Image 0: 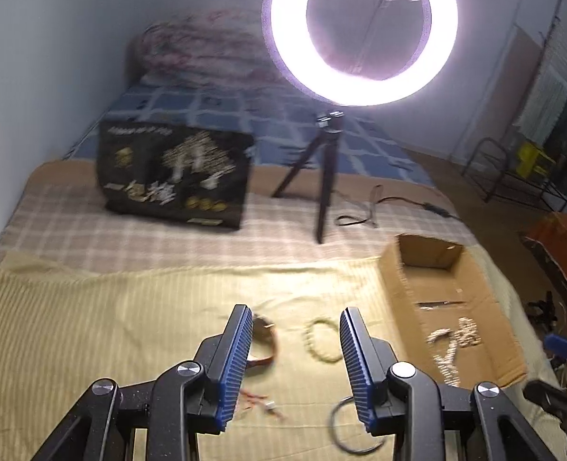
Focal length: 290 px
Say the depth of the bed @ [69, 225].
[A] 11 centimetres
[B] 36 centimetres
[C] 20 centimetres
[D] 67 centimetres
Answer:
[B] 36 centimetres
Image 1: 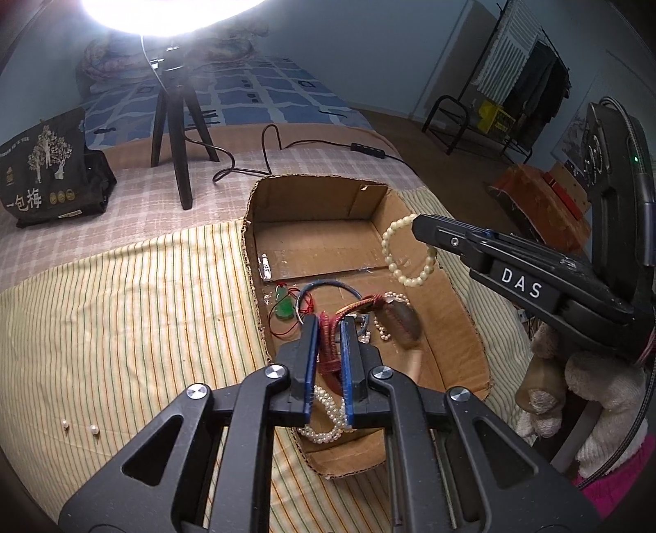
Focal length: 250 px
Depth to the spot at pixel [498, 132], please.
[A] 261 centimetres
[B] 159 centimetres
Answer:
[B] 159 centimetres
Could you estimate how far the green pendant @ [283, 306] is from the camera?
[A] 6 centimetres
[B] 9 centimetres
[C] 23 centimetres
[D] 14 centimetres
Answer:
[C] 23 centimetres
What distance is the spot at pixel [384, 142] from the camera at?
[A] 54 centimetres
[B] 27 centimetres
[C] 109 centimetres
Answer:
[A] 54 centimetres
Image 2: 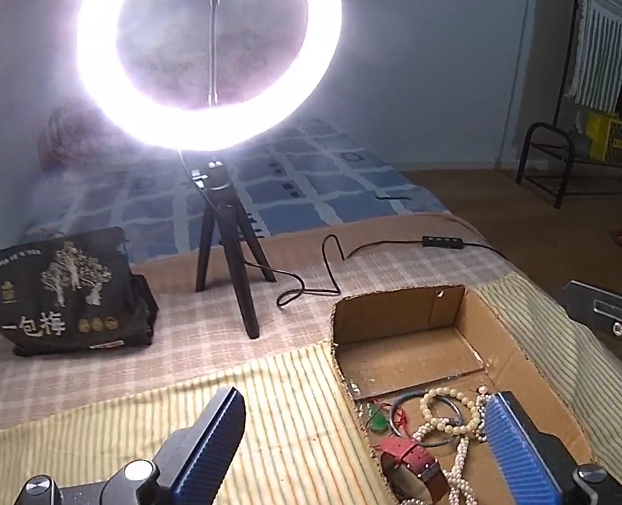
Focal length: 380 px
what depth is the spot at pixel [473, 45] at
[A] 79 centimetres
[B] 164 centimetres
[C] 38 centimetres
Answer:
[B] 164 centimetres
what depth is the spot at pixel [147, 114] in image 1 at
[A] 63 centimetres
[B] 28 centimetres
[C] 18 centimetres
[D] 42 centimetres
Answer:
[D] 42 centimetres
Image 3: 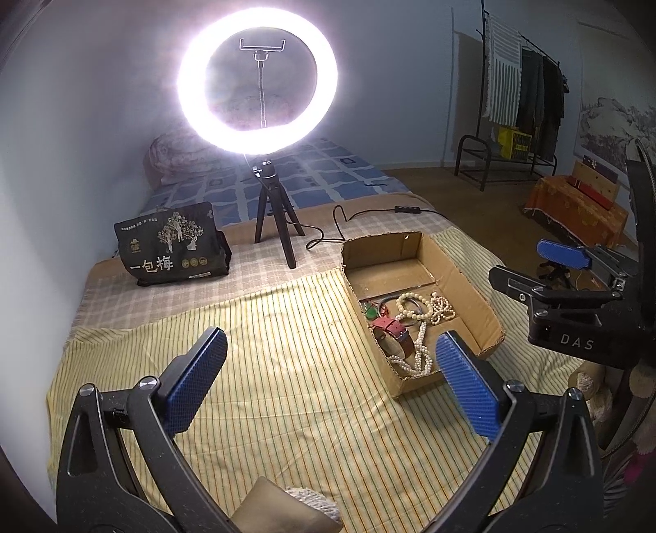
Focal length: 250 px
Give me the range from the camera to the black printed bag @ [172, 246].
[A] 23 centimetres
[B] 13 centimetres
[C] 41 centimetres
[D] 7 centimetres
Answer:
[C] 41 centimetres
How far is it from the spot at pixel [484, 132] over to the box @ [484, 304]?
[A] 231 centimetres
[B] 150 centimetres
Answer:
[A] 231 centimetres
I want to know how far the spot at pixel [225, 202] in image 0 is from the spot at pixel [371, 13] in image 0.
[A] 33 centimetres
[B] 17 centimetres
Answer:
[A] 33 centimetres
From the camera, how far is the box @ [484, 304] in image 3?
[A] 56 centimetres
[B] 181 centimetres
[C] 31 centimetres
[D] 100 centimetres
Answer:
[C] 31 centimetres
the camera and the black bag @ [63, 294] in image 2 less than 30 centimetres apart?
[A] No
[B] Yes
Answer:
[A] No
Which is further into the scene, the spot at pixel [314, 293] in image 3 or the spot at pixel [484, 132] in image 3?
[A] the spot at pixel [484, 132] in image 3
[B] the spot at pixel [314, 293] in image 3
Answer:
[A] the spot at pixel [484, 132] in image 3
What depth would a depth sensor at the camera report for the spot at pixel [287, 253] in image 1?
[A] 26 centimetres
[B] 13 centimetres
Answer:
[A] 26 centimetres
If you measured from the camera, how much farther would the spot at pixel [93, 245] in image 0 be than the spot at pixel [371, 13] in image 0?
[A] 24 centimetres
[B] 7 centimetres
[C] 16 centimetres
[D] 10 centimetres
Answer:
[B] 7 centimetres
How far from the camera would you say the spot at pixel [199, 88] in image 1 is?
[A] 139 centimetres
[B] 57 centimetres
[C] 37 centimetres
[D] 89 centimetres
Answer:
[B] 57 centimetres
